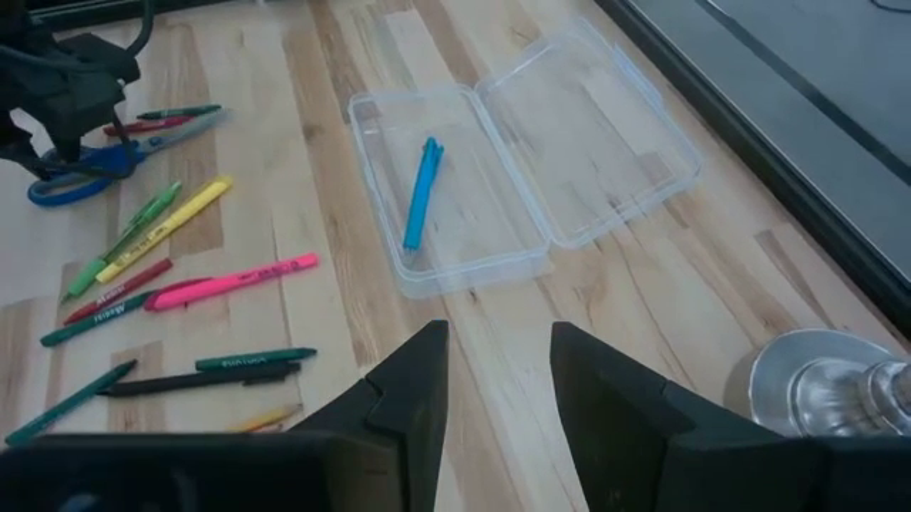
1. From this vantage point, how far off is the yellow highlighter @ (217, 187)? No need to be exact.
43 cm
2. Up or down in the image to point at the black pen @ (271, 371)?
down
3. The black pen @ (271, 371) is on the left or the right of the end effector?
left
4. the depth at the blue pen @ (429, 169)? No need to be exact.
43 cm
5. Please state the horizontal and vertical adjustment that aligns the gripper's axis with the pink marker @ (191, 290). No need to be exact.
left: 23 cm, then down: 10 cm
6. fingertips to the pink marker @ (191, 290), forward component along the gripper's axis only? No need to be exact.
24 cm
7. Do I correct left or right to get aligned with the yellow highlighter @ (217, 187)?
left
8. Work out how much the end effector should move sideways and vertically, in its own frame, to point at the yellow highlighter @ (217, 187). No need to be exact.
left: 24 cm, then down: 3 cm
